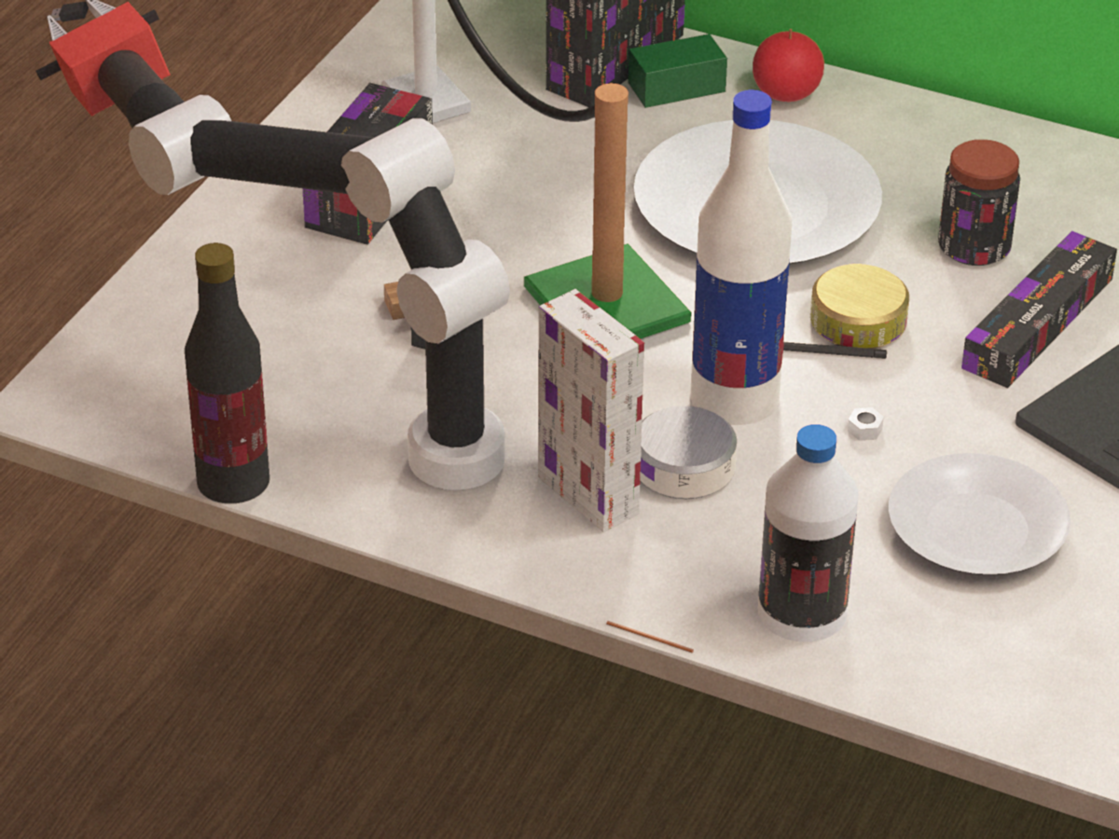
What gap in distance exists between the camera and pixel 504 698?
3290 millimetres

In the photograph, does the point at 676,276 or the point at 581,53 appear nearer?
the point at 676,276

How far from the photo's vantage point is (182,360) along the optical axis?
2.55 metres

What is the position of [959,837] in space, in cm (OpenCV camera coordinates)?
(42.3, 44.3, 313.7)

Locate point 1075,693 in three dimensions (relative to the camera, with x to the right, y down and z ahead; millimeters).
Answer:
(392, 208, 2249)

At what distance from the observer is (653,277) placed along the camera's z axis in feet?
8.59

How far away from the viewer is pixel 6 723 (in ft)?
10.68

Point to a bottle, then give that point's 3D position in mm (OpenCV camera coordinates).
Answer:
[808, 541], at (186, 91, 2221)

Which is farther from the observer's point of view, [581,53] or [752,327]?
[581,53]

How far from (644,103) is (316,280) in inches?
15.98

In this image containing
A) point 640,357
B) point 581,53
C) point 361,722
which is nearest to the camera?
point 640,357

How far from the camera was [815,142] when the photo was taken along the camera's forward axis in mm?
2780

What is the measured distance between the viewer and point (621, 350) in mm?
2277

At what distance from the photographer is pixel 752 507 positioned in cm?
240.8

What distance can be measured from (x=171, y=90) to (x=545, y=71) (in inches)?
20.51

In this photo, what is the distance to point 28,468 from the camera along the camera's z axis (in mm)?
3581

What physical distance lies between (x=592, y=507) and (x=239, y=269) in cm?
45.9

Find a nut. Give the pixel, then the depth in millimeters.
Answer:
[865, 423], 2489 millimeters

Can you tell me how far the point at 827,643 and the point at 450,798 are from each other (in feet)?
3.19
